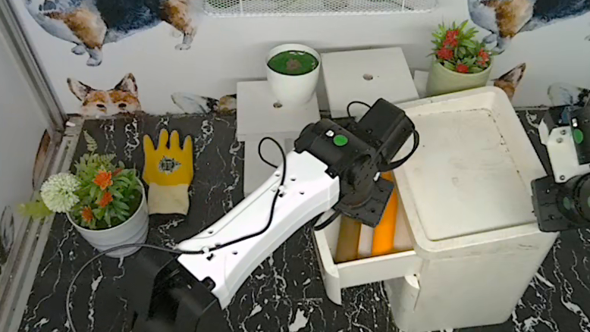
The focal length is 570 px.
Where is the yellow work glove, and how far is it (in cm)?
(167, 164), 113.2 cm
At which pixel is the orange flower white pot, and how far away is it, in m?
(106, 205), 0.923 m
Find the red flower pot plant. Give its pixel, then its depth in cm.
(459, 57), 95.0 cm
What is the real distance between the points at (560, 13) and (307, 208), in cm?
78.7
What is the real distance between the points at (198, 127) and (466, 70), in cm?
57.6
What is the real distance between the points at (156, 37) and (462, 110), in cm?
60.4
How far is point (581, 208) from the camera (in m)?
0.610
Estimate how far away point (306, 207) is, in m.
0.583
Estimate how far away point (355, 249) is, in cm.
82.0
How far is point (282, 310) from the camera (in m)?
0.953
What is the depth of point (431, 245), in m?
0.737
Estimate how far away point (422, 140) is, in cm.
87.0
